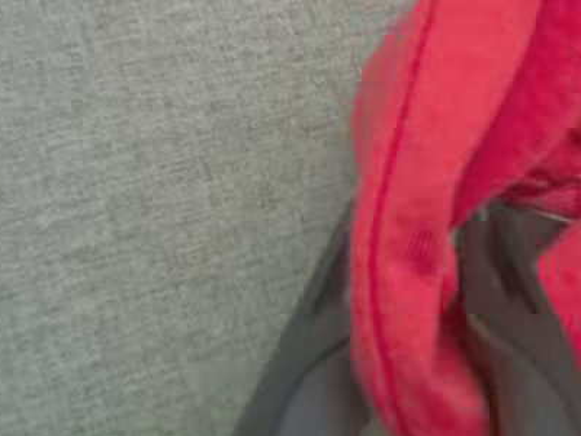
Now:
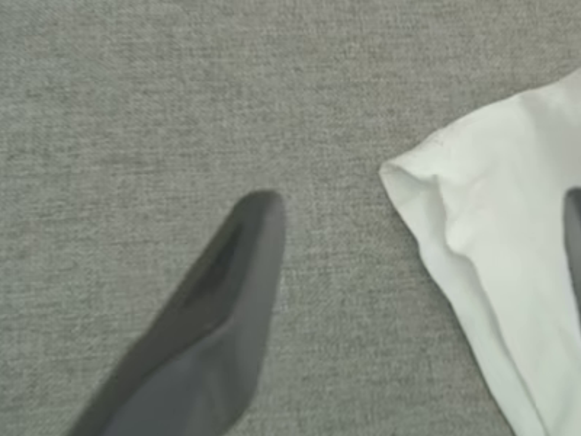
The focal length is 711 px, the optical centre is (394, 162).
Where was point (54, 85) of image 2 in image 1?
out of view
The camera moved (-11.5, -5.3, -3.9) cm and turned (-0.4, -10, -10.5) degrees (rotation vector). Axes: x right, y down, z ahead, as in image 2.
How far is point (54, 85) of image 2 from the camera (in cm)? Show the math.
Match in image 1: out of view, so can't triangulate
Depth by eye ~ 17.0 cm
